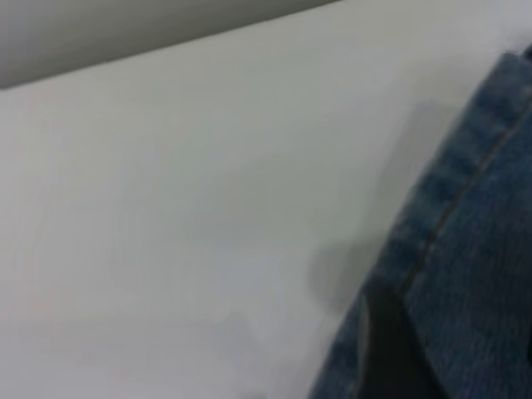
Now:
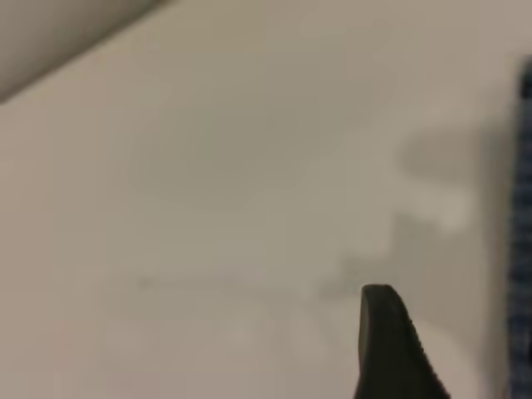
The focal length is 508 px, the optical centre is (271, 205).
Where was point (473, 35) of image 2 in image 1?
out of view
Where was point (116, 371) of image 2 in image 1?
out of view
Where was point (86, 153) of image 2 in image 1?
out of view
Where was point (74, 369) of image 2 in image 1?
out of view
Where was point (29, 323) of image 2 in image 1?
out of view
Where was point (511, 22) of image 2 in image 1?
out of view
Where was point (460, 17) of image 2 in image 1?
out of view
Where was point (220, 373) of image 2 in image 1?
out of view
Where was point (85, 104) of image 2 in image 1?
out of view
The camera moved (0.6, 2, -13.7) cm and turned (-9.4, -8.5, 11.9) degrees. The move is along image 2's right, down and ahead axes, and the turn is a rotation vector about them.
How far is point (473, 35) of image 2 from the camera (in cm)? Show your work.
In image 1: out of view, so can't triangulate
Estimated depth: about 25.1 cm
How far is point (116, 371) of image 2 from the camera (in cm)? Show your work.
In image 1: out of view, so can't triangulate
Estimated depth: about 30.7 cm
